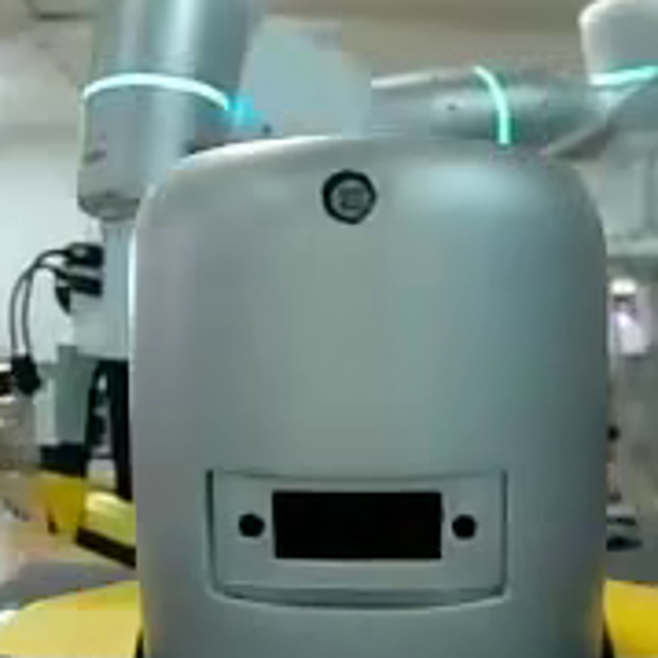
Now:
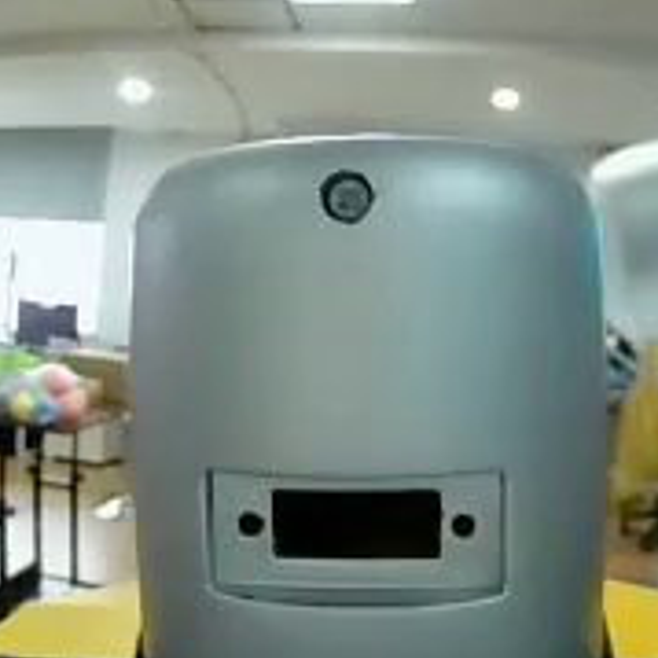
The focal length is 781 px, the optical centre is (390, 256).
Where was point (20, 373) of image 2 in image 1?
out of view
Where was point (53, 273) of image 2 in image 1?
out of view
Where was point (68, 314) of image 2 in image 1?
out of view
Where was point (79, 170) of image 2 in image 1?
out of view
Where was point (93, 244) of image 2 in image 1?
out of view
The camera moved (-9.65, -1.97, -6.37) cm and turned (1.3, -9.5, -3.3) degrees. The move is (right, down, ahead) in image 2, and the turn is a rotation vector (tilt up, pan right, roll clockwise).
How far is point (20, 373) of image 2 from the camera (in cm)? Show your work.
Same point in image 1: out of view, so can't triangulate
Depth by eye ≈ 207.0 cm
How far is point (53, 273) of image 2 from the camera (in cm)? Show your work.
Same point in image 1: out of view, so can't triangulate
Depth by eye ≈ 518.8 cm
